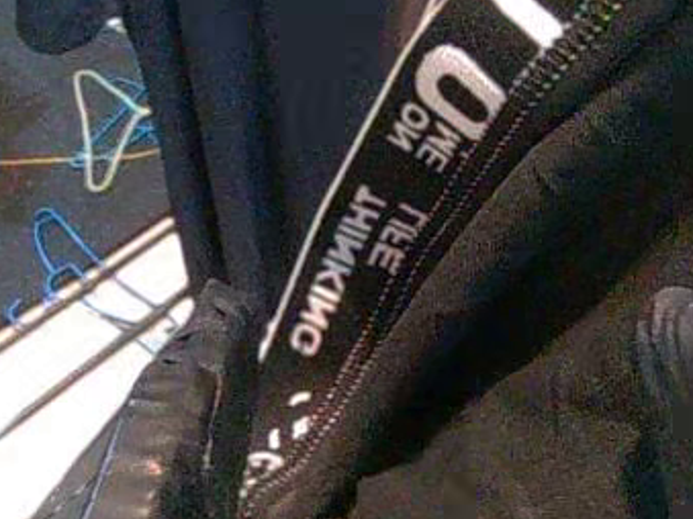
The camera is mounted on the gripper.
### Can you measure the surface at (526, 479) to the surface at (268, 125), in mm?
I get 683 mm.

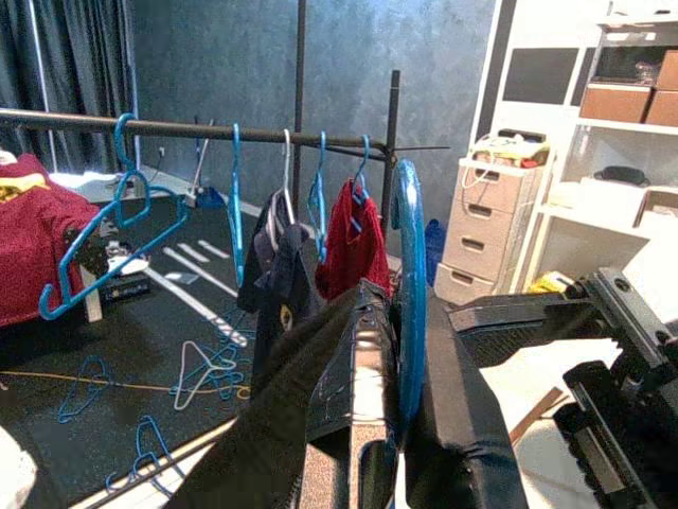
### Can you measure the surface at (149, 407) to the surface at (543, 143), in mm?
I get 1522 mm.

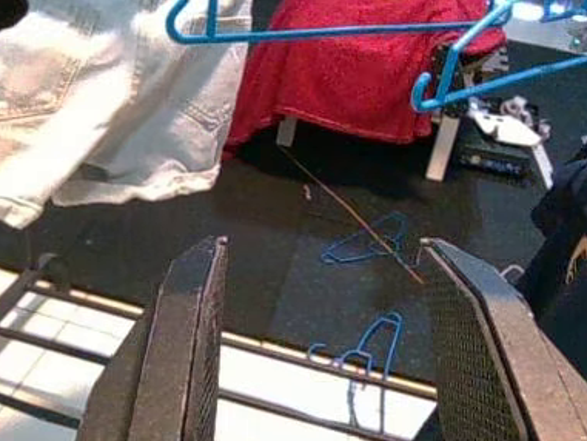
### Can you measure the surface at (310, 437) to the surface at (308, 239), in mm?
I get 479 mm.

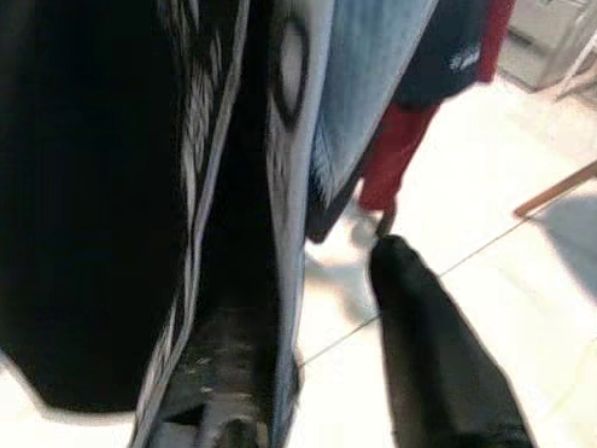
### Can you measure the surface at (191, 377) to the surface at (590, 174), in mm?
I get 1073 mm.

